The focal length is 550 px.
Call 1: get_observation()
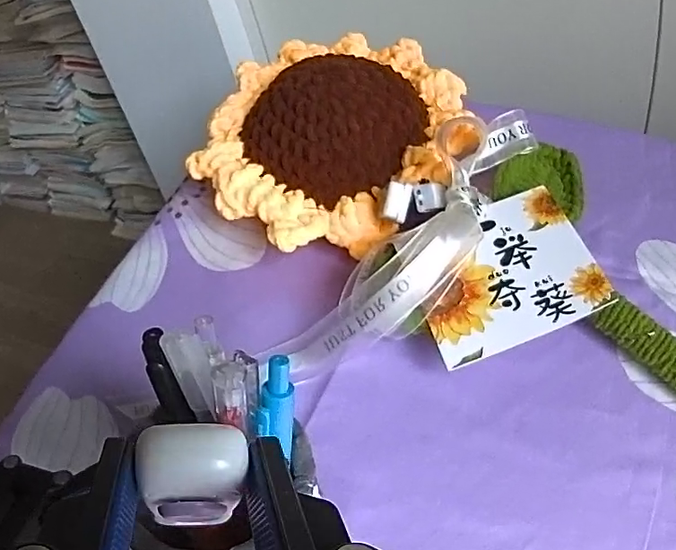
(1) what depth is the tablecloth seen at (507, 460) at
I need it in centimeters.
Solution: 26.0 cm, roughly.
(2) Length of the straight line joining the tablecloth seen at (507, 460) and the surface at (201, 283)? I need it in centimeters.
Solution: roughly 22.6 cm
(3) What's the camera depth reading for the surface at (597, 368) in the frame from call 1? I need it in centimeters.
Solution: Maybe 28.7 cm.
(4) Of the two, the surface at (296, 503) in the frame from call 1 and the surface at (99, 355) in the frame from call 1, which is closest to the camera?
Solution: The closer one is the surface at (296, 503) in the frame from call 1.
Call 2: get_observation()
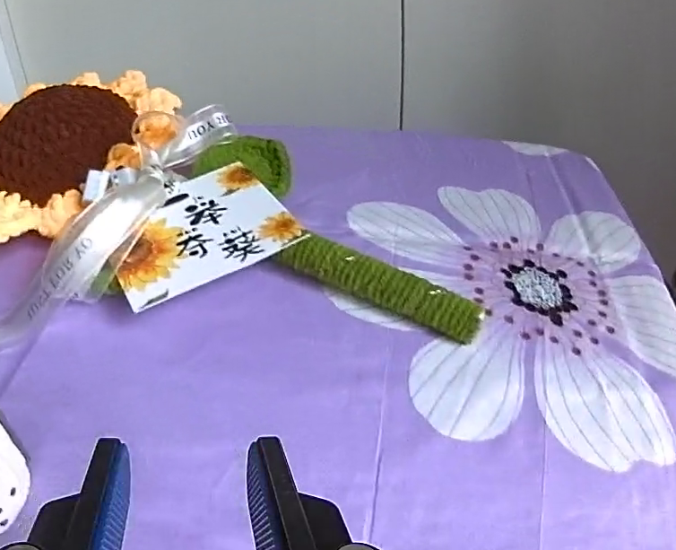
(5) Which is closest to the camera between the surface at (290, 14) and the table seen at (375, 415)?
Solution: Going with the table seen at (375, 415).
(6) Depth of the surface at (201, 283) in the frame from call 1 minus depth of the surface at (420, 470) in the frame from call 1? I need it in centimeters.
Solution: The surface at (201, 283) in the frame from call 1 sits 10.3 cm further back.
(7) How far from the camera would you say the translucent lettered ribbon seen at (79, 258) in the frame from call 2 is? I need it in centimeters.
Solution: Close to 27.8 cm.
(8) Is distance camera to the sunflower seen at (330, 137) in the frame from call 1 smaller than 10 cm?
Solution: No
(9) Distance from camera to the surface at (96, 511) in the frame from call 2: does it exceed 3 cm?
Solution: Yes
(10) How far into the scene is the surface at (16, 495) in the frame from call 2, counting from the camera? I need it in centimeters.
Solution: Somewhere near 19.0 cm.
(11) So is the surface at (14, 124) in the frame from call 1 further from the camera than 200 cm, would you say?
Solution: No
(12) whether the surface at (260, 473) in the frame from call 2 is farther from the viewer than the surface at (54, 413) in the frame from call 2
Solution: No
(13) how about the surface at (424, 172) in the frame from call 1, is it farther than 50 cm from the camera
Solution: No
